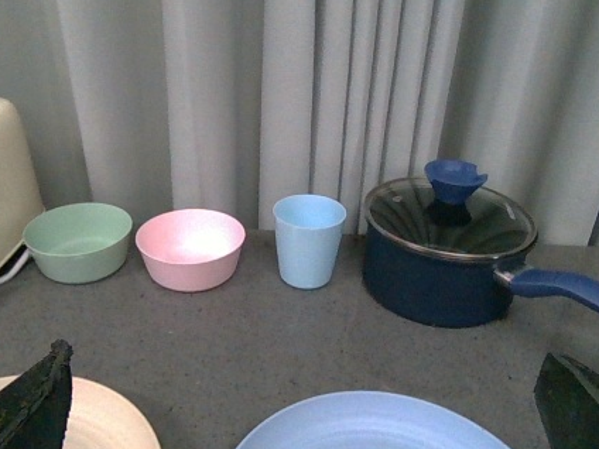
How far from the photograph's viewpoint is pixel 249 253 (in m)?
0.655

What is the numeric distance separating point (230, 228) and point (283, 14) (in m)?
0.231

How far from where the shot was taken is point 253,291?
592 mm

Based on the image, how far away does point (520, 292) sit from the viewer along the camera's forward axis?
51.6cm

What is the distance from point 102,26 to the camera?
0.592 m

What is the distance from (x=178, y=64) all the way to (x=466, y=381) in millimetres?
424

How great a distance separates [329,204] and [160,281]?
0.653 ft

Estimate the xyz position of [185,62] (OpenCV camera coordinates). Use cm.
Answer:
(-12.0, -17.1, 59.1)

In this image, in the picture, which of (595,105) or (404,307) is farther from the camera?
(595,105)

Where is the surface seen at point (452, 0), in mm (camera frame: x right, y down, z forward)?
(150, -221, 574)

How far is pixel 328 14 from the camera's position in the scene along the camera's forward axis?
1.890 ft

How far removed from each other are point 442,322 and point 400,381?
94 mm

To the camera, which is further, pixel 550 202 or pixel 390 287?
pixel 550 202

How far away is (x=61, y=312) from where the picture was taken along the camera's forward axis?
53.6 cm

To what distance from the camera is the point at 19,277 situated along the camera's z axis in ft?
1.909

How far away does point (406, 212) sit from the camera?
58.0 cm

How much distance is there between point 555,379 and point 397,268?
1.495ft

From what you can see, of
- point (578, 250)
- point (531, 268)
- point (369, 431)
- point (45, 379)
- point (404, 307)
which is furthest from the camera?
point (578, 250)

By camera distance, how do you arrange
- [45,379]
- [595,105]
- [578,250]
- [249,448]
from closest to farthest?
1. [45,379]
2. [249,448]
3. [595,105]
4. [578,250]

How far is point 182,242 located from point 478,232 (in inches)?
12.45

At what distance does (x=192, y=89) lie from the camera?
1.988 feet

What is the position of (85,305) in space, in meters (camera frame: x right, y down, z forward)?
(-0.216, 0.082, 0.550)

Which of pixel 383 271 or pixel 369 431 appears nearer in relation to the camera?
pixel 369 431
